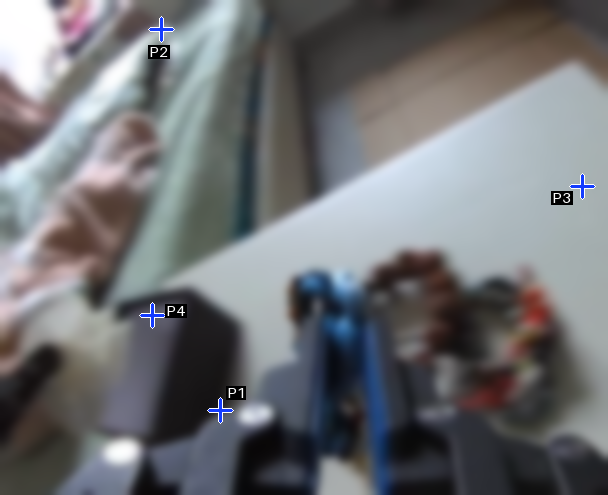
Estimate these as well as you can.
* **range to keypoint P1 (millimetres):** 294
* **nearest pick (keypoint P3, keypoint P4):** keypoint P3
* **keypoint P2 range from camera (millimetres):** 1074
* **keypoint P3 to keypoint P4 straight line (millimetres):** 323
